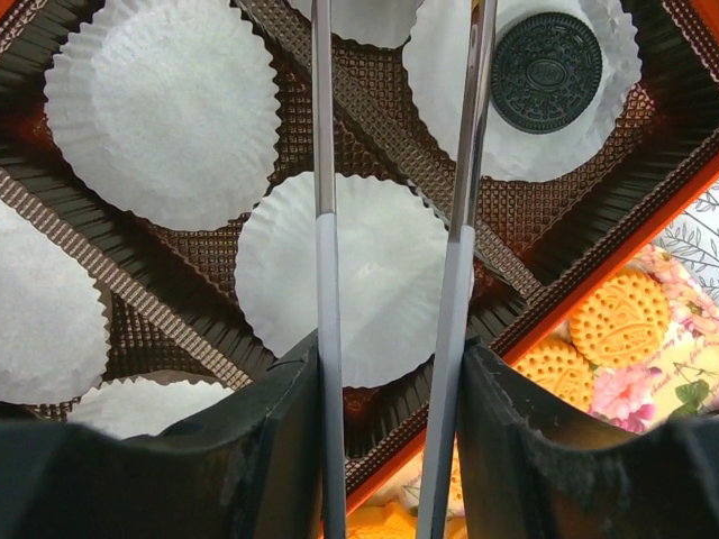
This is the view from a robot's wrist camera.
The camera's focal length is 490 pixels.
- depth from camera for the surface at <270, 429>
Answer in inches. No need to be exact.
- 3 in
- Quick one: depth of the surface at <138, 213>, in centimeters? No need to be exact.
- 21 cm
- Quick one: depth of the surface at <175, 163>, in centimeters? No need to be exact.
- 21 cm
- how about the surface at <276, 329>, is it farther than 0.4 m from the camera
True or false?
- False
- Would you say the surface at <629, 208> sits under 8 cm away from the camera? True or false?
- False
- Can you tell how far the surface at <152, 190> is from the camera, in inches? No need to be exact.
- 8 in
